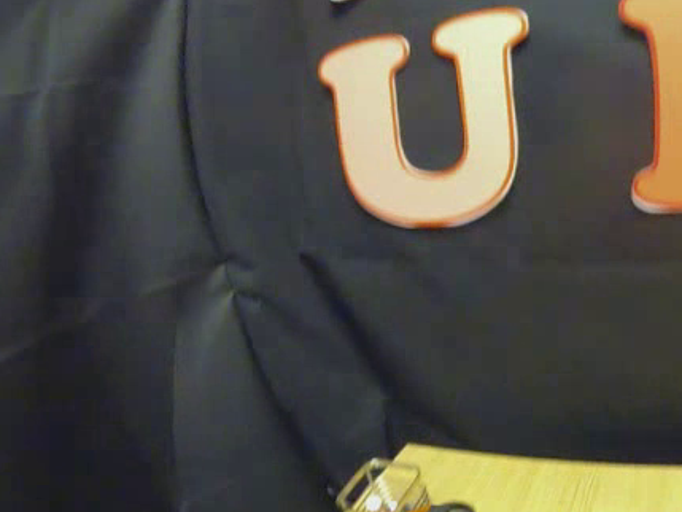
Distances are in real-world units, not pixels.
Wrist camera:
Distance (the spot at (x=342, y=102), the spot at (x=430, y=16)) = 190 millimetres.
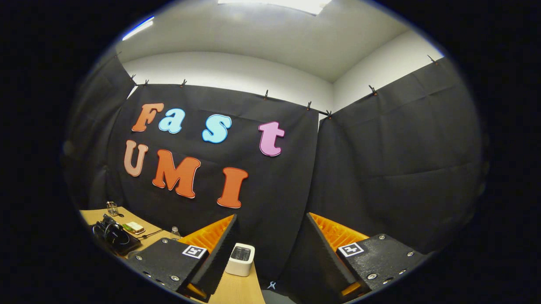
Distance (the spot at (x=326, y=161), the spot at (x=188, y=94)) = 1243 millimetres.
